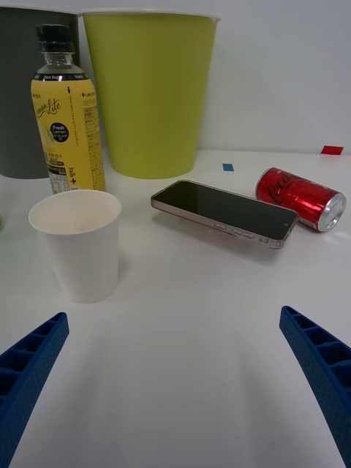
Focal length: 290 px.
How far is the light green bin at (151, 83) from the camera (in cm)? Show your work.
Actual size ≈ 22.8 cm
Edges: (134, 176), (150, 11)
Size in the image = √((150 − 134)² + (176 − 11)²) = 166 px
Distance from the camera = focal length × actual size / size in the image = 290 × 22.8 / 166 = 39.8 cm
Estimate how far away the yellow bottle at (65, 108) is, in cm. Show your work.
Actual size ≈ 6.0 cm
Edges: (35, 111), (96, 105)
Size in the image = √((96 − 35)² + (111 − 105)²) = 61 px
Distance from the camera = focal length × actual size / size in the image = 290 × 6.0 / 61 = 28.5 cm
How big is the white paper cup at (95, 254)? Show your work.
Actual size ≈ 9.9 cm
Edges: (65, 192), (113, 291)
Size in the image = √((113 − 65)² + (291 − 192)²) = 110 px
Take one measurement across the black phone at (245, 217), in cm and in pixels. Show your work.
Actual size ≈ 16.2 cm
Edges: (162, 190), (291, 232)
Size in the image = √((291 − 162)² + (232 − 190)²) = 136 px
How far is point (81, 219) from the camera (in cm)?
26.7
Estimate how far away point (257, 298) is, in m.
0.268
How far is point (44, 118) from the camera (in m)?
0.284
